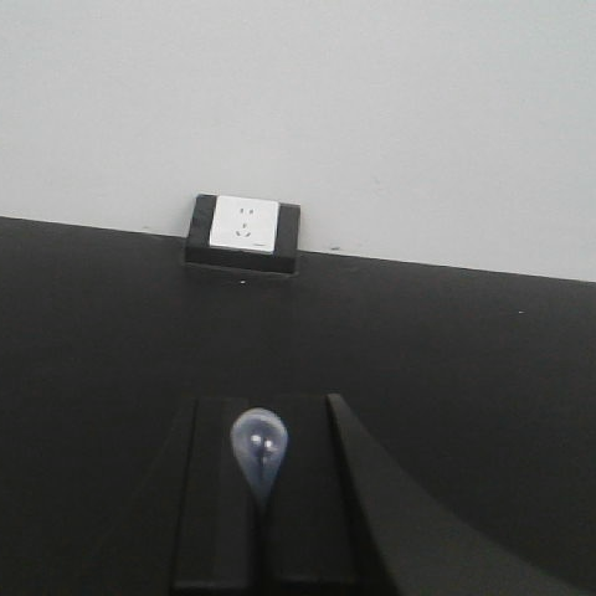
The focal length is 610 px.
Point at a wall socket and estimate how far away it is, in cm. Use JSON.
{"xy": [245, 222], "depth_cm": 80.9}
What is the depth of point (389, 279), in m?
0.801
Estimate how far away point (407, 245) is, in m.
0.854
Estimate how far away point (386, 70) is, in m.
0.763
